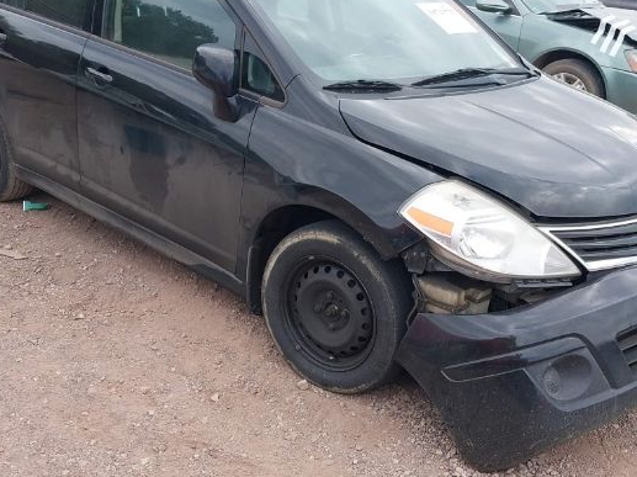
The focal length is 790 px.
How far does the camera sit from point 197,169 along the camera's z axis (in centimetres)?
348

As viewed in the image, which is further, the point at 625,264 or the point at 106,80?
the point at 106,80

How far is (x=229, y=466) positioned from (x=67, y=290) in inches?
65.7

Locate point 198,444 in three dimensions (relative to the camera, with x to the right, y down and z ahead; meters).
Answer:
(-0.44, 0.77, 3.02)

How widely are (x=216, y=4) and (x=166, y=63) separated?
0.38 meters

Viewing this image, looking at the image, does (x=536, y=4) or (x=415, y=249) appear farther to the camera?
(x=536, y=4)

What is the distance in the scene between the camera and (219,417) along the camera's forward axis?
3.18 m

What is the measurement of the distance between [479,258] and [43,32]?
2785mm

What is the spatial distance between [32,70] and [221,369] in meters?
2.01

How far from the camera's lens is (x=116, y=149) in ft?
12.8

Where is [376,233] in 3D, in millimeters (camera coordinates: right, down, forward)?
(208, -18, 2827)

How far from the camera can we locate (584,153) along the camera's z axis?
302 centimetres

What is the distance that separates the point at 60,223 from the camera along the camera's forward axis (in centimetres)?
490

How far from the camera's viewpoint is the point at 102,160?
4005mm

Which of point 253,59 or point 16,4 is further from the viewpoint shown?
point 16,4

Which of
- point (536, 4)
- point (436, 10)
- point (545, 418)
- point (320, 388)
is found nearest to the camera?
point (545, 418)

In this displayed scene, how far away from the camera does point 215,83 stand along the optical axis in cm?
320

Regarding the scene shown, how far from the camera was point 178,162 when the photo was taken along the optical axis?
357 cm

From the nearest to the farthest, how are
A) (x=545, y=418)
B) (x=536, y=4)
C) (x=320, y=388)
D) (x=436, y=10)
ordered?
(x=545, y=418), (x=320, y=388), (x=436, y=10), (x=536, y=4)

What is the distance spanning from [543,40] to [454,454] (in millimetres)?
5526

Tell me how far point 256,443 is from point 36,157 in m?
2.32

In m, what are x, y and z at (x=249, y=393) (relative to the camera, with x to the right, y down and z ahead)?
(-0.28, 0.64, 3.32)

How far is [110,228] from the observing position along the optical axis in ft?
14.9
